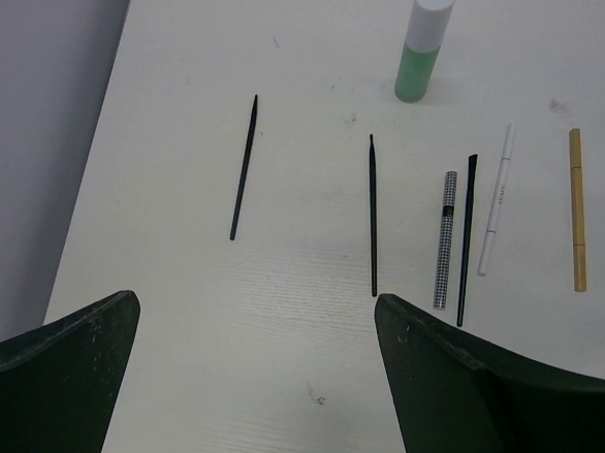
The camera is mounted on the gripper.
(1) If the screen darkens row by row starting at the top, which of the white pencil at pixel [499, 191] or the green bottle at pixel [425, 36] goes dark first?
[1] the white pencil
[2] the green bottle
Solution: [2] the green bottle
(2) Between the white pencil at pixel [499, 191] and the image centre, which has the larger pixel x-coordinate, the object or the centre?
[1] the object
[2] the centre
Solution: [1] the object
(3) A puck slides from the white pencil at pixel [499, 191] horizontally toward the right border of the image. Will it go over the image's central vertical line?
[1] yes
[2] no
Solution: [2] no
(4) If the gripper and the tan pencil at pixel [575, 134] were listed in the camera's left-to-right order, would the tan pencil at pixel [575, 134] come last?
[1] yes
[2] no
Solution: [1] yes
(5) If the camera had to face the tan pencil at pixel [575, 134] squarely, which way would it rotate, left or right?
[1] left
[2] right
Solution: [2] right
